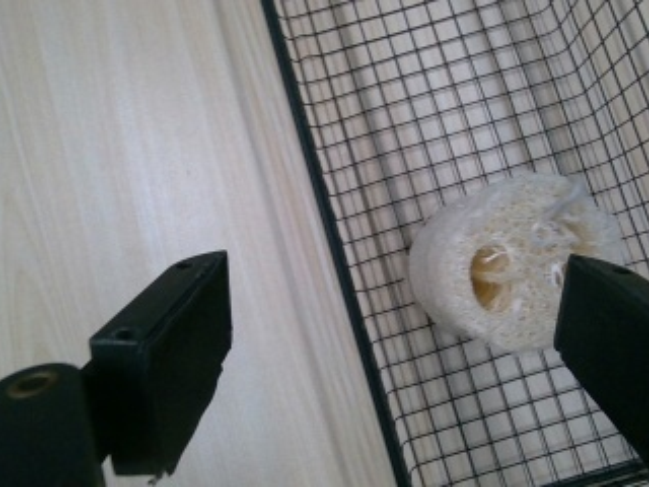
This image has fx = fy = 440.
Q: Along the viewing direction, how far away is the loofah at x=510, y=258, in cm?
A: 14.7 cm
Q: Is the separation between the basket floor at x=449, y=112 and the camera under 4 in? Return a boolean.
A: false
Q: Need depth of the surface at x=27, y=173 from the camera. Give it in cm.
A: 25.5 cm
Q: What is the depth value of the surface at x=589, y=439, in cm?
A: 21.4 cm
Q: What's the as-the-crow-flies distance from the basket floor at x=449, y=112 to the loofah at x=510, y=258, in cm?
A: 11.6 cm
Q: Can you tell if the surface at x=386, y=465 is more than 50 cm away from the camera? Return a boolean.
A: false
